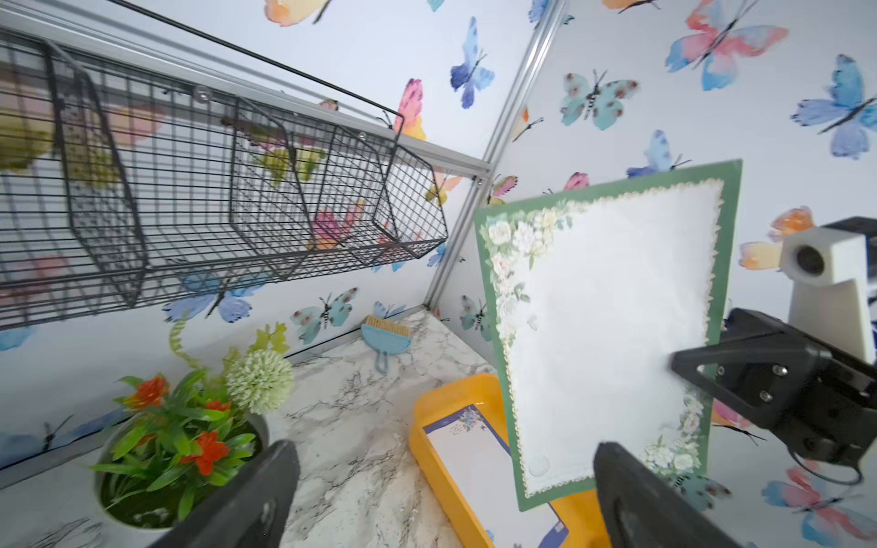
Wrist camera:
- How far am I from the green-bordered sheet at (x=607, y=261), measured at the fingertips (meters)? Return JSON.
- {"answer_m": 0.166}
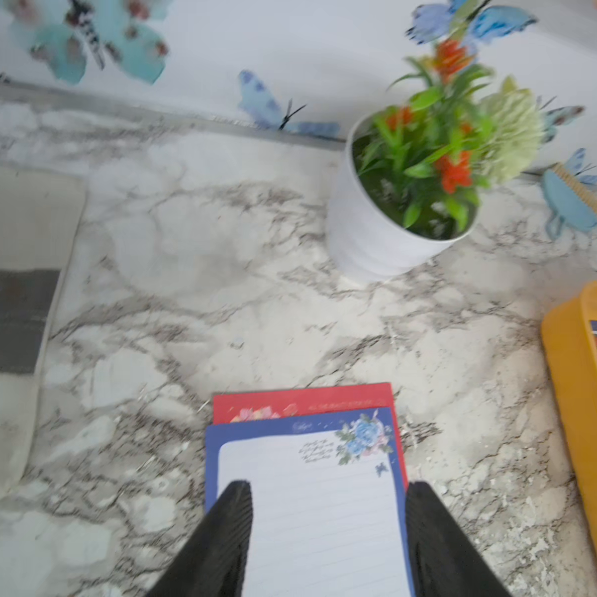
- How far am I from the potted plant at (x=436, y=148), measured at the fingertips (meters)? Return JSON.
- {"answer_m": 0.204}
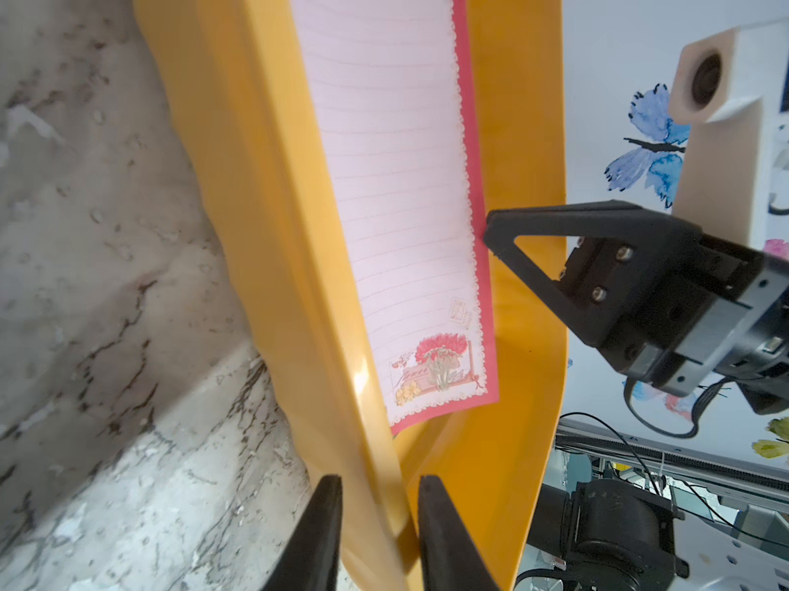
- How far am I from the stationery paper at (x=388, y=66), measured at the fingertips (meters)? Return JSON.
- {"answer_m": 0.142}
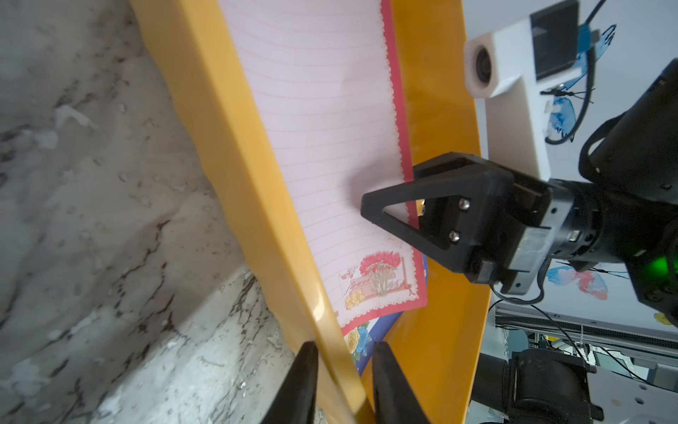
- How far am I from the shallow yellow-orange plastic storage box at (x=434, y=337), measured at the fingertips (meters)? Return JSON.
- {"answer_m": 0.163}
